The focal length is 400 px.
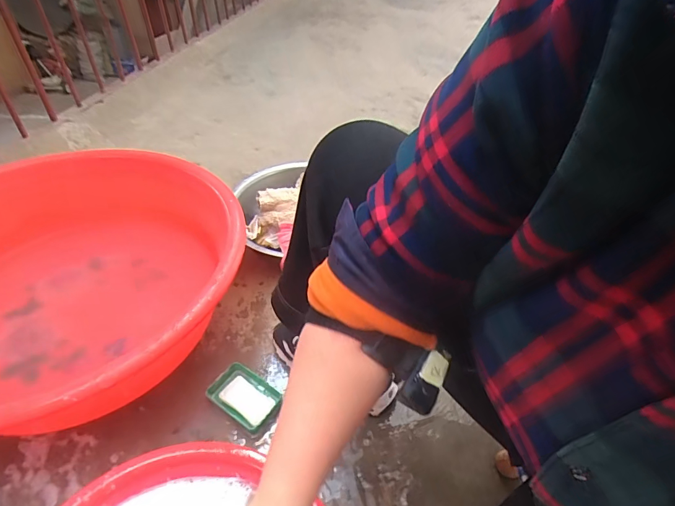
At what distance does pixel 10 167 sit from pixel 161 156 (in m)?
0.319

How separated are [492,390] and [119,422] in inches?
24.95

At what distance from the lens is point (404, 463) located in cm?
62.1

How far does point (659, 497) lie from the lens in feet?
0.564

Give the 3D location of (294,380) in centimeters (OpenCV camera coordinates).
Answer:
(-3.5, 10.5, 32.6)

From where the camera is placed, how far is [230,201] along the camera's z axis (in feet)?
2.592

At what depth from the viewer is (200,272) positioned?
845 millimetres

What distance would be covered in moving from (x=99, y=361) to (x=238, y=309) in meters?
0.262

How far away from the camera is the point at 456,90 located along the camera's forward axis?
214mm

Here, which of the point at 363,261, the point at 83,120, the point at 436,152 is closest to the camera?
the point at 436,152

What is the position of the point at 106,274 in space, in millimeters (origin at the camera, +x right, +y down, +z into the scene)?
(-484, 46, 831)

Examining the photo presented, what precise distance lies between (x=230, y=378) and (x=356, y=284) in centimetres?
49.6

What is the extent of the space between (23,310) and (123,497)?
19.66 inches

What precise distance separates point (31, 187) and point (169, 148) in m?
0.538

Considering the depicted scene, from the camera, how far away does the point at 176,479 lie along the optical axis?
1.685 feet

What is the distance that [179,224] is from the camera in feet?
3.130

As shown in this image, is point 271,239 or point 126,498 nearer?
point 126,498

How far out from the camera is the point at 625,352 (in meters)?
0.179

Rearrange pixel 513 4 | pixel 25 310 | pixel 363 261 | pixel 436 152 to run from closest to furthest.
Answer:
pixel 513 4 < pixel 436 152 < pixel 363 261 < pixel 25 310

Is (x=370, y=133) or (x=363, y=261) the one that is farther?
(x=370, y=133)

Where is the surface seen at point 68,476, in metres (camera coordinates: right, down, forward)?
(-0.406, 0.338, 0.598)

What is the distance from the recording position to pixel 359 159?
0.456 meters

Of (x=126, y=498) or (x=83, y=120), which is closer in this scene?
(x=126, y=498)
